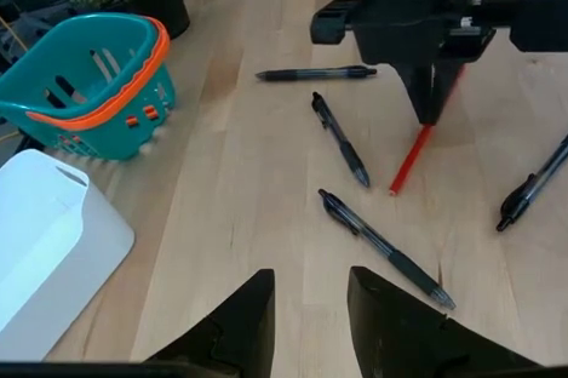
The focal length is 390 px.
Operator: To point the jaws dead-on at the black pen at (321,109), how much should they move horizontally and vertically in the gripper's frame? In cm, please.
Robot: It's 4.3 cm to the right and 2.8 cm up.
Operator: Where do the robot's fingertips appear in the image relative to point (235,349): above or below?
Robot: The robot's fingertips appear above point (235,349) in the image.
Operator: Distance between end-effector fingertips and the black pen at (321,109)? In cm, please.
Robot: Close to 31.7 cm.
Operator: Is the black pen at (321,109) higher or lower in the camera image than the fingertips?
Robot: In the camera image, the black pen at (321,109) appears higher than the fingertips.
